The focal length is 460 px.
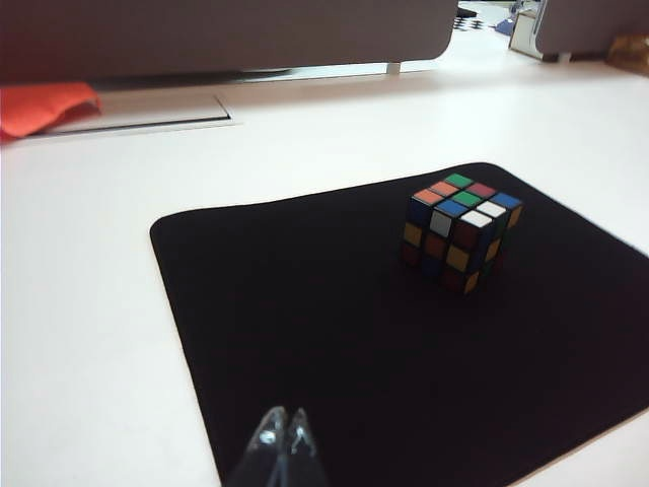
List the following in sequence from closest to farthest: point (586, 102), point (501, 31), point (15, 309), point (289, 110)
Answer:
point (15, 309)
point (289, 110)
point (586, 102)
point (501, 31)

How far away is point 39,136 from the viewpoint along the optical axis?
0.502m

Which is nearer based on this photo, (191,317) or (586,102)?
(191,317)

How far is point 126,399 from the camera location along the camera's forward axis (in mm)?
247

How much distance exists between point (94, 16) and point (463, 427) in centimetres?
61.3

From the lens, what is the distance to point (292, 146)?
1.712 ft

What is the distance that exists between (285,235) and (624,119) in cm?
57.8

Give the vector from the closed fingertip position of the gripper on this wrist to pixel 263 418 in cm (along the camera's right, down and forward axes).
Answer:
(-2.7, 5.1, 14.2)

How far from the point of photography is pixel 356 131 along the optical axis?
57.1cm

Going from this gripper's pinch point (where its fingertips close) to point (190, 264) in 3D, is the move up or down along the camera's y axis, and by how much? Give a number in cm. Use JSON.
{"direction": "up", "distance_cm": 2.4}

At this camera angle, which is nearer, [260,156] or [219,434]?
[219,434]

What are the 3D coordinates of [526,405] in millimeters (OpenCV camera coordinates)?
(106, 88, 255)

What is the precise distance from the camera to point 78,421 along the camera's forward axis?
23.5 cm

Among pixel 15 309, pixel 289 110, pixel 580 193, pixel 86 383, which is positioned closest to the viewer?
pixel 86 383

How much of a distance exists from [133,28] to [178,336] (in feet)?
1.573

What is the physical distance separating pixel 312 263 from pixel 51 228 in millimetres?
211

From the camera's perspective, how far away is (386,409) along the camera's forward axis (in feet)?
0.810

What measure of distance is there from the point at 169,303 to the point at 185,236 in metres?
0.075

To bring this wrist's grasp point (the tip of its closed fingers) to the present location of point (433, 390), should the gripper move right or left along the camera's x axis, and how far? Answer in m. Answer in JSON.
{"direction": "right", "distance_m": 0.065}

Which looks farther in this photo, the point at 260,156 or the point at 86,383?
the point at 260,156

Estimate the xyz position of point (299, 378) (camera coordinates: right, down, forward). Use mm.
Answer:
(-19, 76, 260)

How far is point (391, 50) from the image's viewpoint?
758 millimetres

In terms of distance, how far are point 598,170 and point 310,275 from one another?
14.89 inches

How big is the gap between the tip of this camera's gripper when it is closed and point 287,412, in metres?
0.156

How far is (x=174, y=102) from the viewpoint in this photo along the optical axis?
611 mm

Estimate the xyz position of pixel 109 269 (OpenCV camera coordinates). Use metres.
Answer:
(-0.161, 0.018, 0.331)

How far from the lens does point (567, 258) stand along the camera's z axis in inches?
14.61
